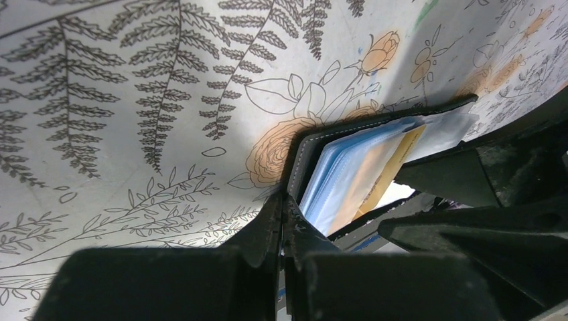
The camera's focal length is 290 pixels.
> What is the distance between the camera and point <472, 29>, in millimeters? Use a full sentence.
The estimated depth of point <472, 29> from the camera is 143 millimeters.
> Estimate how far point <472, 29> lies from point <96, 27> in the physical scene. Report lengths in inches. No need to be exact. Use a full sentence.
The Euclidean distance from point <96, 27> to point <472, 29> measures 6 inches.
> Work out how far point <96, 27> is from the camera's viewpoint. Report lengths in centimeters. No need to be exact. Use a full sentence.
From the viewpoint of this photo, point <96, 27> is 6 centimeters away.
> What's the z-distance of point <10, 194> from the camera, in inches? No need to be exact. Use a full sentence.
The camera is separated from point <10, 194> by 3 inches.
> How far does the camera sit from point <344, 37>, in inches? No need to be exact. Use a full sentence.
The distance between the lens and point <344, 37> is 4 inches.
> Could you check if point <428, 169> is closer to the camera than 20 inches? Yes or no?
Yes
